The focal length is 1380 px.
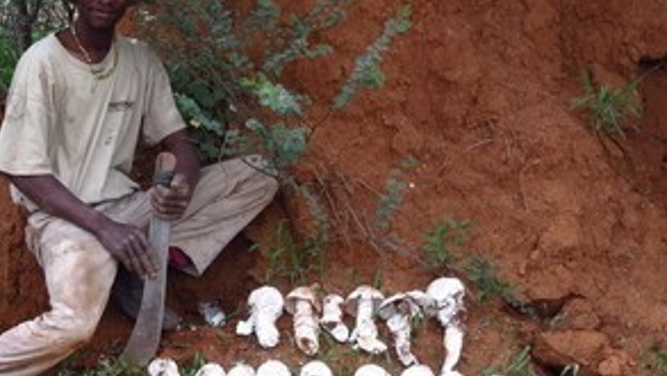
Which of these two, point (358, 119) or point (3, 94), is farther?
point (3, 94)

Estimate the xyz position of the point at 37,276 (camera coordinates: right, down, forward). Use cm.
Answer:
(-111, 33, 511)

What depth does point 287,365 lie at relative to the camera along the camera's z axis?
463 cm

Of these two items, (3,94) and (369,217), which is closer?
(369,217)

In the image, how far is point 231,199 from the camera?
495 cm

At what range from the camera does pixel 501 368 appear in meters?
4.63

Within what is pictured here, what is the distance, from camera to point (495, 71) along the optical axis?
17.1 feet

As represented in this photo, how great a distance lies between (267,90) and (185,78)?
0.83 meters

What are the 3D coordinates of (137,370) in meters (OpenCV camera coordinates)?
(-0.67, 0.62, 4.66)

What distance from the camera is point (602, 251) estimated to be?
4992mm

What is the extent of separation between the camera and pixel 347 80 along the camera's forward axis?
512 centimetres

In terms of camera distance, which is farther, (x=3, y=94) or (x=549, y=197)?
(x=3, y=94)

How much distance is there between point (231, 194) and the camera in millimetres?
4948

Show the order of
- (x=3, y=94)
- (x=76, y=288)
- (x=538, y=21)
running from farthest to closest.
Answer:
(x=3, y=94) > (x=538, y=21) > (x=76, y=288)

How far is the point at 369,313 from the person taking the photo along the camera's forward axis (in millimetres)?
4713

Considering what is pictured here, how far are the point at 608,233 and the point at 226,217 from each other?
4.50 ft

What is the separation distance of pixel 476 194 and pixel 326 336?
0.78 m

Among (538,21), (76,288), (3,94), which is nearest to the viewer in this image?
(76,288)

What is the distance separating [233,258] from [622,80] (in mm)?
1670

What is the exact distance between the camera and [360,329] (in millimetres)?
4677

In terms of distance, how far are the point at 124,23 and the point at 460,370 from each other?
198 centimetres

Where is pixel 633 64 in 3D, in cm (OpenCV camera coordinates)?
(116, -47, 550)

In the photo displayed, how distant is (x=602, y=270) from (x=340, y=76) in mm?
1173
